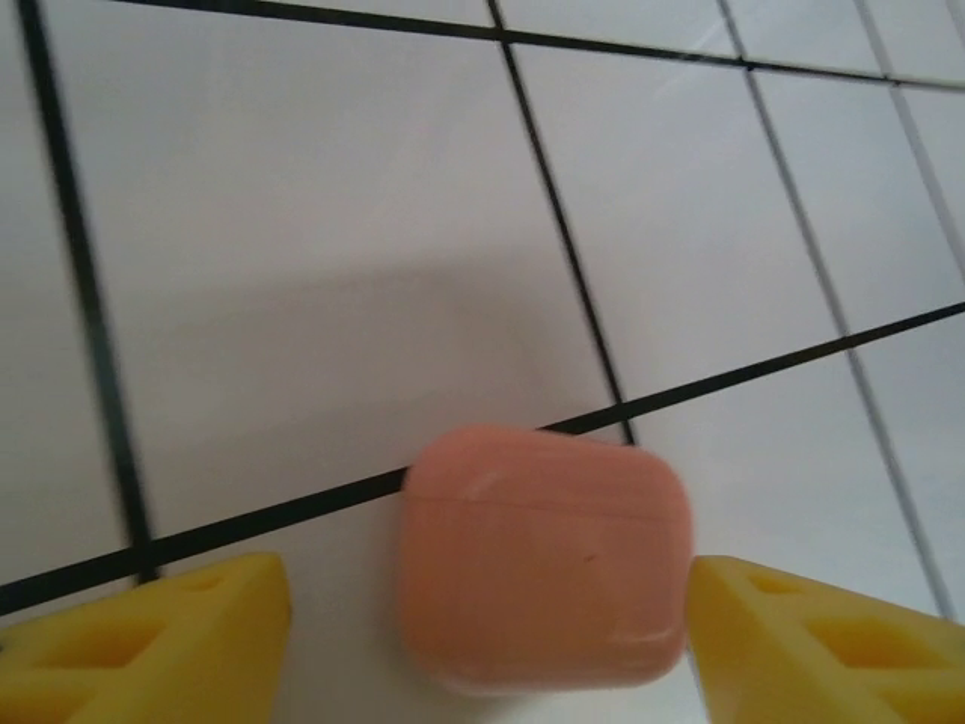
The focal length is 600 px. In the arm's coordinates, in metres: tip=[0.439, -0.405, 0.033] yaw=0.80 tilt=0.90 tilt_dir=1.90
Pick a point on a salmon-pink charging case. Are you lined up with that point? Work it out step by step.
Salmon-pink charging case: at (548, 543)
Where the gripper would land if it went straight down: (485, 582)
Gap right in the picture ≈ 0.011 m
Gap up in the picture ≈ 0.006 m
Picture right, in the arm's axes = (cos(yaw), sin(yaw)) = (cos(0.80), sin(0.80)) = (0.697, 0.717)
Picture up, in the arm's axes = (-sin(yaw), cos(yaw)) = (-0.717, 0.697)
Move = gap right * picture right + gap up * picture up = 0.011 * (0.697, 0.717) + 0.006 * (-0.717, 0.697) = (0.003, 0.012) m
Target = tip + move = (0.439, -0.405) + (0.003, 0.012) = (0.442, -0.393) m
Length of the move = sqrt(0.003^2 + 0.012^2) = 0.012 m
Lined up (within 0.02 m)? 0.012 < 0.02, so yes
